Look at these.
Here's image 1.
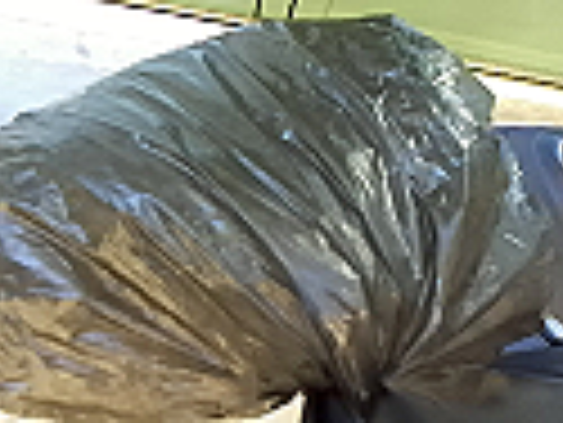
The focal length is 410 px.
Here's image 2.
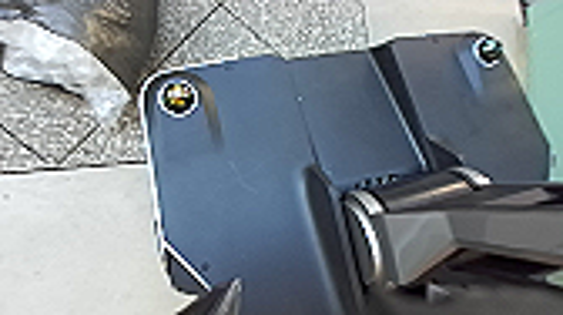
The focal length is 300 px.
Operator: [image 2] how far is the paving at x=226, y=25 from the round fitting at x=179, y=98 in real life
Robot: 434 mm
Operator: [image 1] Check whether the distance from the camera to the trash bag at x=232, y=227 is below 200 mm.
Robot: Yes
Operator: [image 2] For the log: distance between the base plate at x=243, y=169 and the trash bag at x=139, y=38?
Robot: 395 mm
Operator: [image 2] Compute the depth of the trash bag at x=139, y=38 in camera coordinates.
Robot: 618 mm
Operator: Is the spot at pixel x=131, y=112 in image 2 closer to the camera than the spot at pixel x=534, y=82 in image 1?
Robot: Yes
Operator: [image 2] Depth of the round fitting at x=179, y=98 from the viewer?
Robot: 437 mm
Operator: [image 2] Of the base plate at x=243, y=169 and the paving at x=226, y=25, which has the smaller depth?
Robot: The base plate
